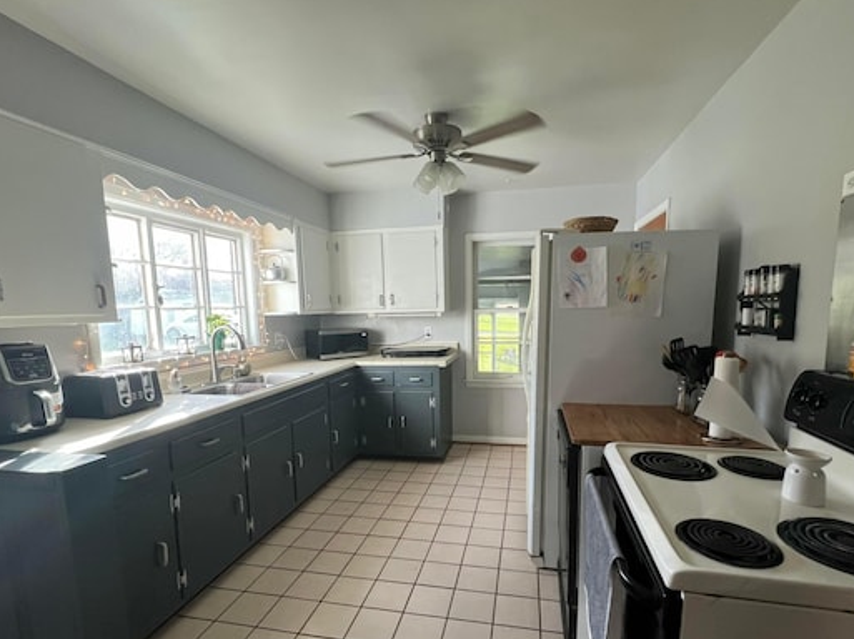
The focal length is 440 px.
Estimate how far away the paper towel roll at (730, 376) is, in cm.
158.8
